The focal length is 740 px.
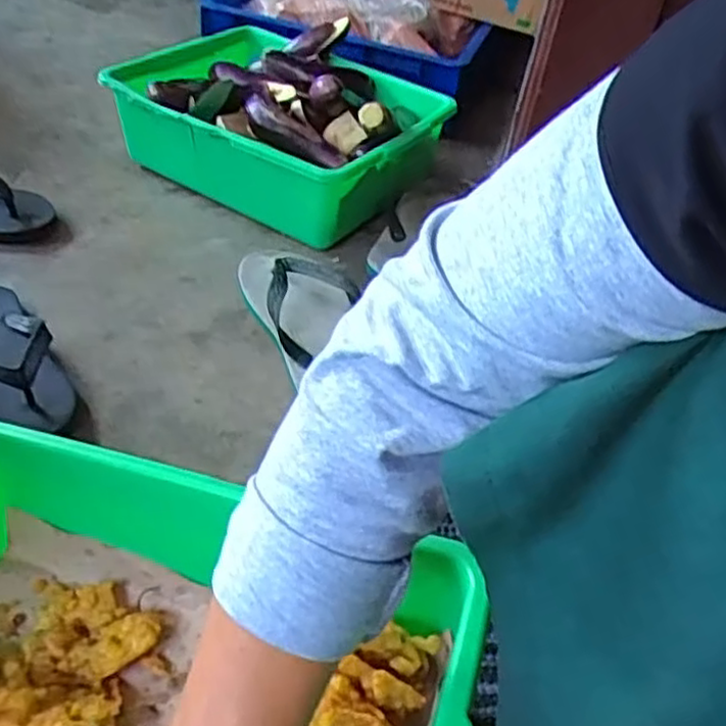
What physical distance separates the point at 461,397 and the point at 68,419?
495 mm

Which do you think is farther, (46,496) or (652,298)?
(46,496)

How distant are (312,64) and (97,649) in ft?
2.683

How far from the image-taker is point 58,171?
1018 millimetres

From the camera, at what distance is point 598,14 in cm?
47.8

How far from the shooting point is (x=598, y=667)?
27.5 cm

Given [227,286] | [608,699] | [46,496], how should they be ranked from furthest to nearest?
[227,286], [46,496], [608,699]

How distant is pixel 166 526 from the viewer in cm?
49.5

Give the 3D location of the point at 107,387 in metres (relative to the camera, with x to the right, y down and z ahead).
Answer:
(-0.248, 0.024, 0.724)

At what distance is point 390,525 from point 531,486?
2.75 inches

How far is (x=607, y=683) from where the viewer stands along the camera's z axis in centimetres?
27.5

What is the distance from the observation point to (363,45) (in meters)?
1.116

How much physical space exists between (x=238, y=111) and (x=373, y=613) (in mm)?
804

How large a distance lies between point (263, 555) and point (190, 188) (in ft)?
2.627

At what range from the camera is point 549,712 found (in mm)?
296

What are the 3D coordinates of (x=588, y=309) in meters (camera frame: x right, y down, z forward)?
(0.070, -0.016, 0.226)

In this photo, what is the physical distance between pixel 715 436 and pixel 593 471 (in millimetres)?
41

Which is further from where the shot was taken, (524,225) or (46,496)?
(46,496)

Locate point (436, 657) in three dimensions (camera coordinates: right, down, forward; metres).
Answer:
(0.045, 0.180, 0.453)

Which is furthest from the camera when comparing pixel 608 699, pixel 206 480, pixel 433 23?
pixel 433 23

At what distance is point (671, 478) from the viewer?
23.4 cm

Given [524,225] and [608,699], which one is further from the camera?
[608,699]

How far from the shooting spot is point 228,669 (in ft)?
0.972
